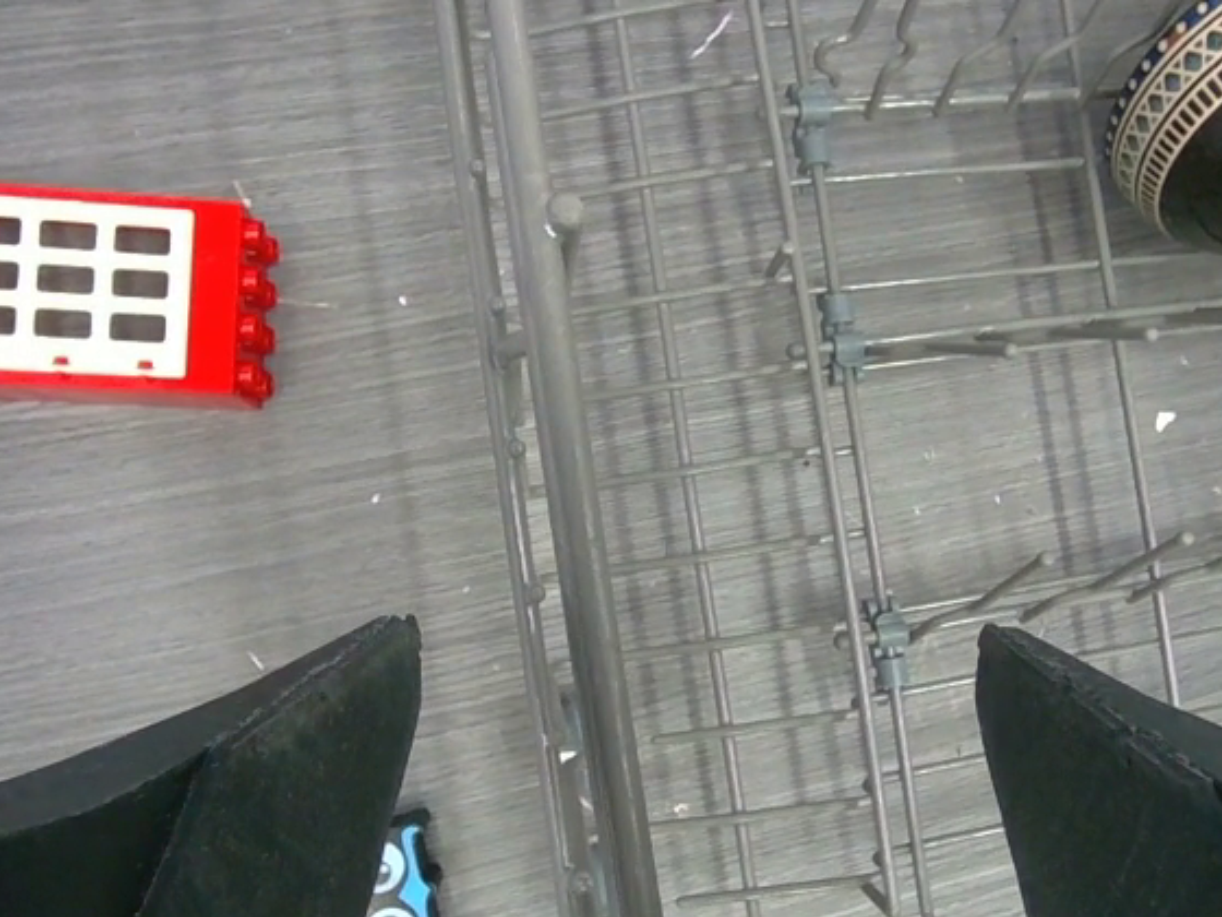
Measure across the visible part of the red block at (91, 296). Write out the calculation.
Actual size ≈ 6.7 cm
Opposite edges: (86, 400), (98, 191)
Apparent size = √((98 − 86)² + (400 − 191)²) = 209 px
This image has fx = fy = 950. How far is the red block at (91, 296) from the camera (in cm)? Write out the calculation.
Distance from the camera = focal length × actual size / apparent size = 950 × 6.7 / 209 = 30.5 cm
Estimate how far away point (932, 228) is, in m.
0.38
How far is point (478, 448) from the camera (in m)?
0.34
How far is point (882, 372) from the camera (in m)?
0.37
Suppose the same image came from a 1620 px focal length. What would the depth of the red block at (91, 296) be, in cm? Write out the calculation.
Distance from the camera = focal length × actual size / apparent size = 1620 × 6.7 / 209 = 51.9 cm
